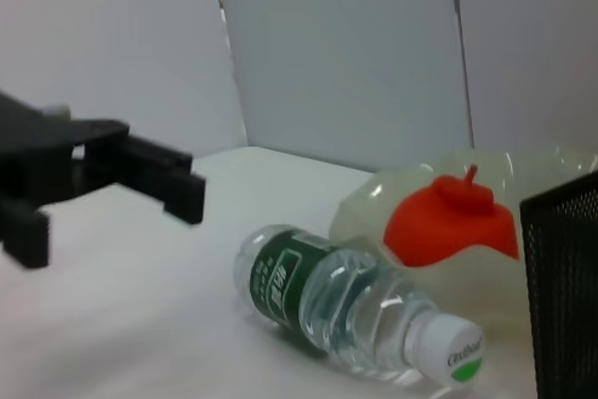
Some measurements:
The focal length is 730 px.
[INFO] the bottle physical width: 6.1 centimeters
